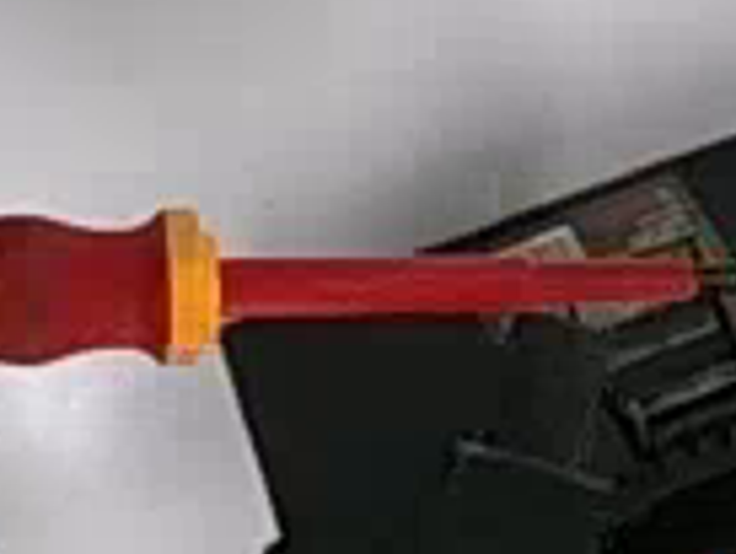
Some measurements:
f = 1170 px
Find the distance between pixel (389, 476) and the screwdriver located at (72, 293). About 11.9 in.
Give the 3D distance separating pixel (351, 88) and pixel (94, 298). Somewhere around 9.9 in.
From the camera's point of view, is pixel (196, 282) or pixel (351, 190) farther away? Pixel (351, 190), it's more distant.
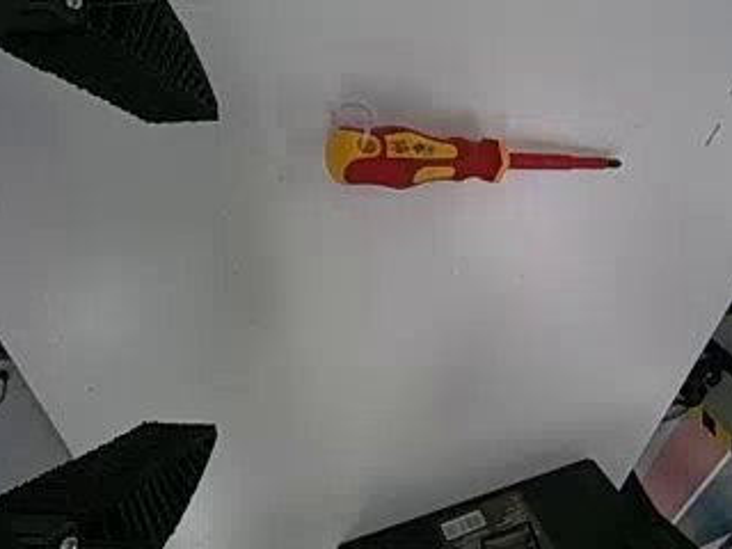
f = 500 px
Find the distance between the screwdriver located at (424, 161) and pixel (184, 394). About 8.5 in.
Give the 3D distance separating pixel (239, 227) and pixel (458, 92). Somewhere around 5.4 in.
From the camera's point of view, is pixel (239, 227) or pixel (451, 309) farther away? Pixel (451, 309), it's more distant.
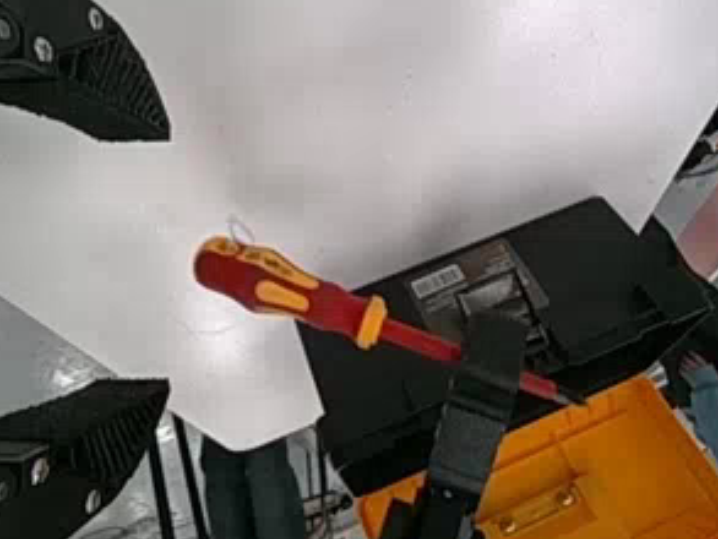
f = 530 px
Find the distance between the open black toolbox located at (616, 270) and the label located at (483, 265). About 4.6 in.
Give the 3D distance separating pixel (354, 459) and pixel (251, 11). Somewhere around 12.7 in.
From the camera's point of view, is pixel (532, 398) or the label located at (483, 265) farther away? Pixel (532, 398), it's more distant.
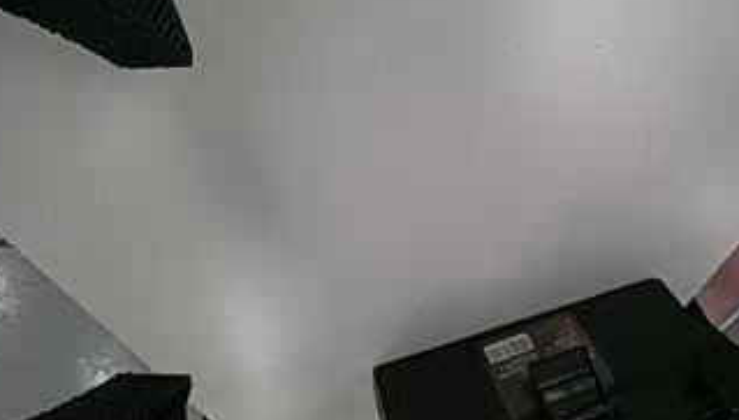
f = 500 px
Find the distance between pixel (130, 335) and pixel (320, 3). About 10.2 in.
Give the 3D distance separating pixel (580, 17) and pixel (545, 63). Somewhere around 1.1 in.
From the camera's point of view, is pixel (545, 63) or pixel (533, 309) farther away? Pixel (533, 309), it's more distant.
